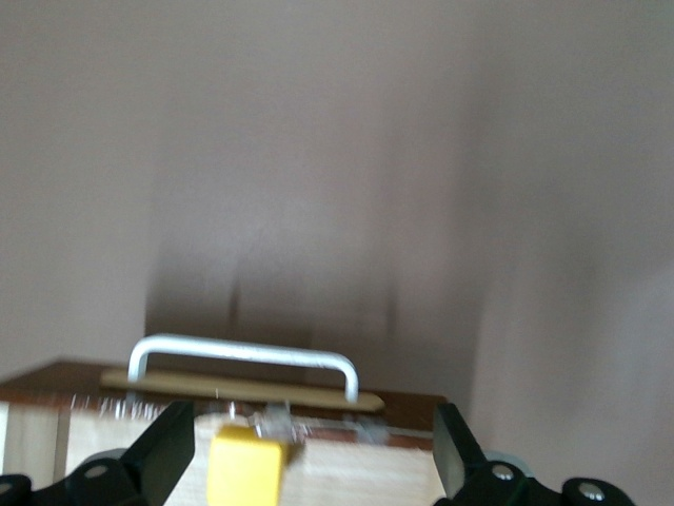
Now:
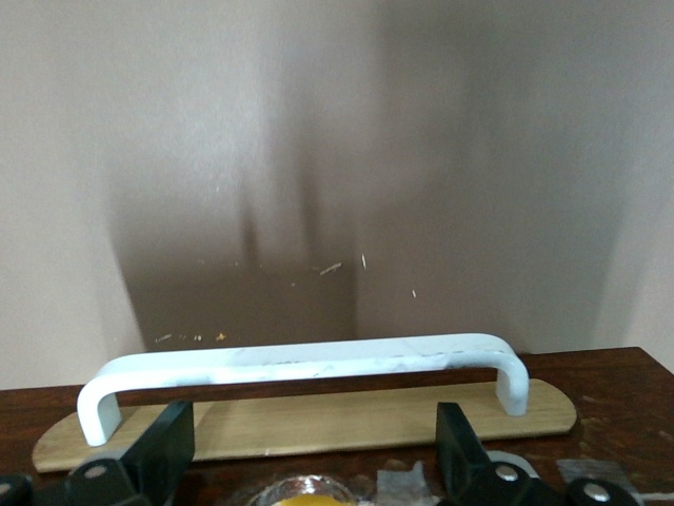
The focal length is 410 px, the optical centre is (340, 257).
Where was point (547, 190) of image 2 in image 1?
[419, 371]
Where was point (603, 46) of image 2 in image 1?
[449, 294]
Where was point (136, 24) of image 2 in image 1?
[194, 245]
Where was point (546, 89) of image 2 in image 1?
[417, 311]
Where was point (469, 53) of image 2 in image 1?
[372, 286]
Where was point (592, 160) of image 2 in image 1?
[447, 356]
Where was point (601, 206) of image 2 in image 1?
[456, 386]
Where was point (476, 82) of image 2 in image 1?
[376, 302]
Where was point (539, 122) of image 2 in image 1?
[414, 329]
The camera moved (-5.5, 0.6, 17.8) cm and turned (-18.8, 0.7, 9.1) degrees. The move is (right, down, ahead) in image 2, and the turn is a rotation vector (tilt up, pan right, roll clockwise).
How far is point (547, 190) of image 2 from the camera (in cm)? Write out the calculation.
Same point in image 1: (419, 371)
Lens distortion: small
Corrected for the turn = (419, 371) rotated by (18.8, -0.7, -9.1) degrees = (417, 221)
Shift in x = 417 - 547 = -130 px
Pixels from centre = 417 - 340 = 77 px
Depth = (focal length * move right - pixels from centre * move ahead) / shift = (410 * (-5.5) - 77 * 17.8) / (-130) = (-2255 - 1370.6) / (-130) = -3625.6 / (-130) = 27.9 cm
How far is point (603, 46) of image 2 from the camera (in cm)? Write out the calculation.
Same point in image 1: (449, 294)
Lens distortion: small
Corrected for the turn = (449, 294) rotated by (18.8, -0.7, -9.1) degrees = (441, 140)
Shift in x = 441 - 603 = -162 px
Pixels from centre = 441 - 340 = 101 px
Depth = (focal length * move right - pixels from centre * move ahead) / shift = (410 * (-5.5) - 101 * 17.8) / (-162) = (-2255 - 1797.8) / (-162) = -4052.8 / (-162) = 25.0 cm
